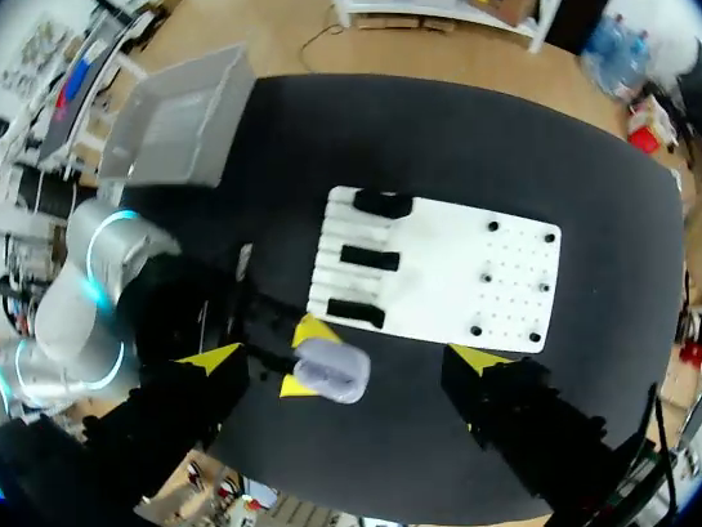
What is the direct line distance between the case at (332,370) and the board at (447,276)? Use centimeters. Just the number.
18.0
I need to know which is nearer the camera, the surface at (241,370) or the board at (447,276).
surface at (241,370)
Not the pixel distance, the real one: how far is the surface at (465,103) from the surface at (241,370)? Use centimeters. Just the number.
38.9
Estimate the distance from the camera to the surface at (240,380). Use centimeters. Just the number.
10.2
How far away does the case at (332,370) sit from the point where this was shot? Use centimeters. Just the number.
17.1
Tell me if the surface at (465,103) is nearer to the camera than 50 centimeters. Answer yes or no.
Yes.
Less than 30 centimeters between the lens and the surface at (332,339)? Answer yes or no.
Yes.
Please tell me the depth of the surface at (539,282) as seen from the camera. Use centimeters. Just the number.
26.8
